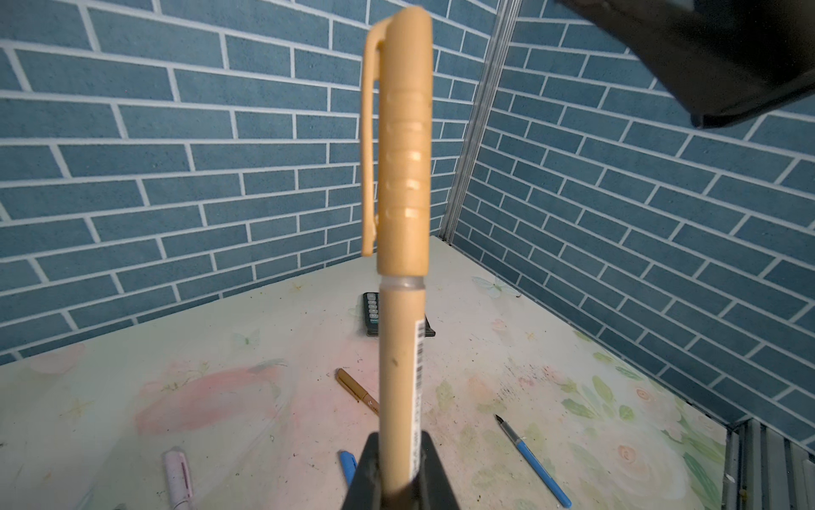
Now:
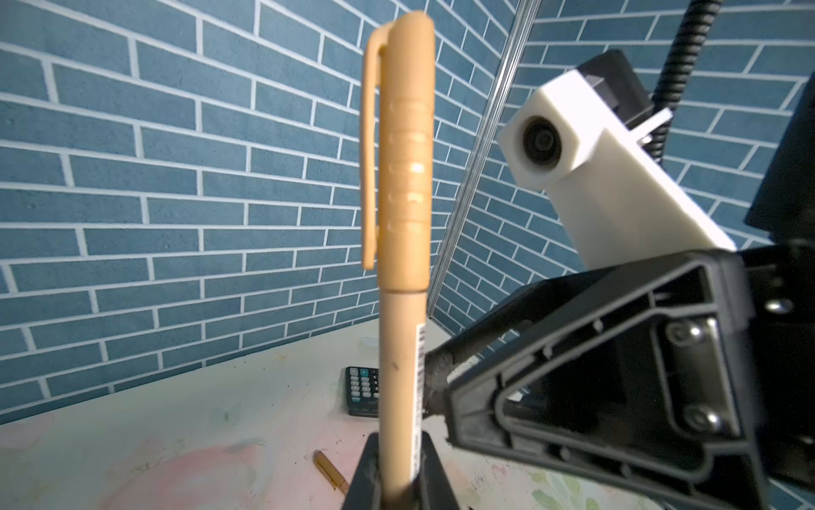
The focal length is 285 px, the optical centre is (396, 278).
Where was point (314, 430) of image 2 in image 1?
[335, 351]
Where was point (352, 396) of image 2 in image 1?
[371, 318]
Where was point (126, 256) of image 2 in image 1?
[114, 179]
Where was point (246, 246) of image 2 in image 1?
[241, 166]
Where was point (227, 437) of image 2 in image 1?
[249, 359]
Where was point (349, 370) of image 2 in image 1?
[366, 295]
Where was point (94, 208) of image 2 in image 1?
[63, 120]
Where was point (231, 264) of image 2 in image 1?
[229, 187]
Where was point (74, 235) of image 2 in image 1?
[50, 154]
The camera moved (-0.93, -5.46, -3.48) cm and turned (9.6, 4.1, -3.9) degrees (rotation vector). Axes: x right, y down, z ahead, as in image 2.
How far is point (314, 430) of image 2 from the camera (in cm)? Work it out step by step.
Same point in image 1: (335, 351)
Lens distortion: small, but non-square pixels can throw off triangulation
Depth by eye ≈ 48.2 cm
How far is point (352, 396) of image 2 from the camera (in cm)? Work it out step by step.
Same point in image 1: (371, 318)
Lens distortion: small, but non-square pixels can throw off triangulation
Depth by eye ≈ 53.4 cm
